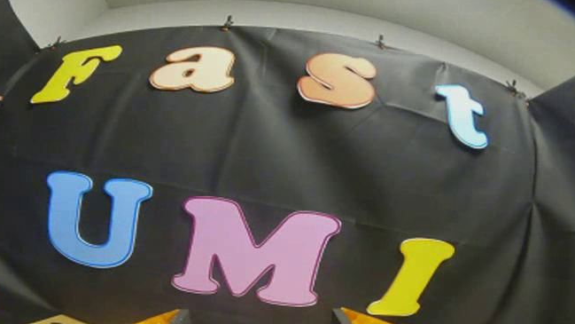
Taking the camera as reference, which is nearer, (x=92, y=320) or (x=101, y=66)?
(x=92, y=320)

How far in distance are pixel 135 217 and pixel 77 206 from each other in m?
0.19

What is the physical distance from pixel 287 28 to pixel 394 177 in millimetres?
597

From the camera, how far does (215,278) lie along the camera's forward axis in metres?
0.57

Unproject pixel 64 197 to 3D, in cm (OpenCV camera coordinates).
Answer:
(-61.3, 6.3, 54.0)

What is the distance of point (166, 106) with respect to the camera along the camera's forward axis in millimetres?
631

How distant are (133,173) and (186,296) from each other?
380 mm

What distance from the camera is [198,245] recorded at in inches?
22.64

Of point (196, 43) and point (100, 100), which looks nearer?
point (100, 100)

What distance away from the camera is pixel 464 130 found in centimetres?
70.3

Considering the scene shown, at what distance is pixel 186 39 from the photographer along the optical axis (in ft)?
2.32

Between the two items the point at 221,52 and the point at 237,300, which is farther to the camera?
the point at 221,52

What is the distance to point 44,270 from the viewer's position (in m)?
0.48

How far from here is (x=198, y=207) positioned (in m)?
0.59

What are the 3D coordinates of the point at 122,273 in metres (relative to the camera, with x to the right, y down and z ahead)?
(-0.430, 0.306, 0.540)

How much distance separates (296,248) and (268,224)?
0.307ft

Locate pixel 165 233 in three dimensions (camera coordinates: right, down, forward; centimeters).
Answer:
(-29.3, 18.4, 57.3)

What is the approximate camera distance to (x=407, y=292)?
2.013 feet

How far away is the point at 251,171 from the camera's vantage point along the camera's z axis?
628mm

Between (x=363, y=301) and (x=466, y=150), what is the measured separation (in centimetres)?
61.4

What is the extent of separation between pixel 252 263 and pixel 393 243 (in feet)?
1.22
